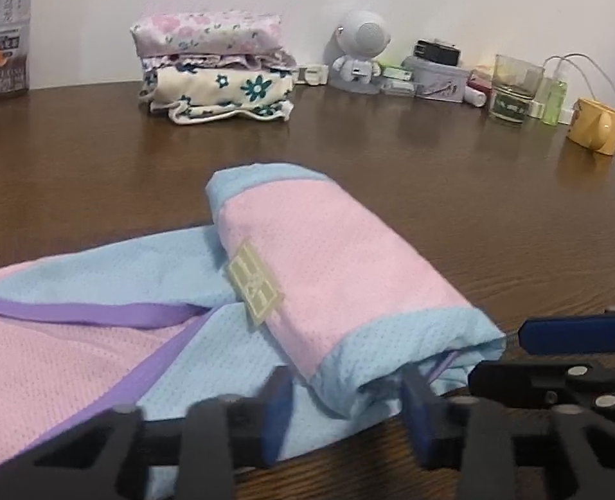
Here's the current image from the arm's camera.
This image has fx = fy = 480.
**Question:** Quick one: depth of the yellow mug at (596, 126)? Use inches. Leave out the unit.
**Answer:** 26.2

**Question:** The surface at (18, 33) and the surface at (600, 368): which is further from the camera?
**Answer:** surface at (18, 33)

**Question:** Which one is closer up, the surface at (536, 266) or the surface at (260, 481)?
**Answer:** surface at (260, 481)

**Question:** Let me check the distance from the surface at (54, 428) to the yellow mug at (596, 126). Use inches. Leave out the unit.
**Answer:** 32.0

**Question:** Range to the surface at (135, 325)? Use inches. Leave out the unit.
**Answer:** 7.9

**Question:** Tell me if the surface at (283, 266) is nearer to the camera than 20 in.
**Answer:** yes

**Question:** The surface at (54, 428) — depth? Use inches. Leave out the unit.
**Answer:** 5.8

